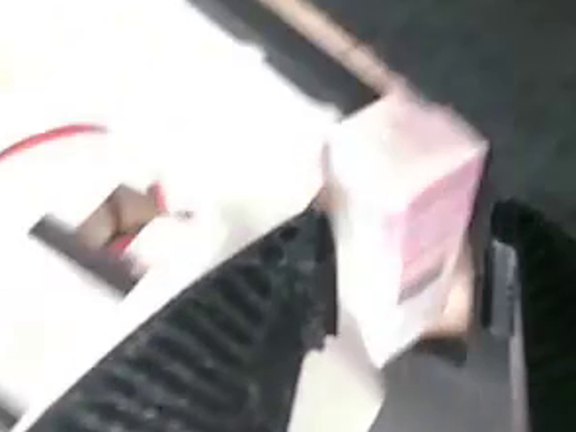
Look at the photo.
Input: How far do you reckon the small pink block seen at (399, 214) is from the spot at pixel (545, 47), in centimetres? Leave out the unit.
Output: 3.2
Input: Tell me how far into the scene the small pink block seen at (399, 214) sits, measured from the camera. (in centimetres) Leave out the unit.
Output: 12.1
Input: Looking at this photo, what's the depth of the spot at pixel (467, 178), in centimetres? Leave out the unit.
Output: 12.6
Input: Need to know if the spot at pixel (524, 229) is further from the camera than the spot at pixel (53, 309). (Y/N)
Output: N
Input: Please report the distance between the lens and the spot at pixel (223, 100). (in centimetres) Leave out the unit.
Output: 14.0
Input: Estimate the camera's range to the spot at pixel (545, 47). (in centimetres) Leave out the unit.
Output: 10.1
Input: What's the depth to the spot at pixel (368, 217), in centimetres? Leave out the unit.
Output: 12.6
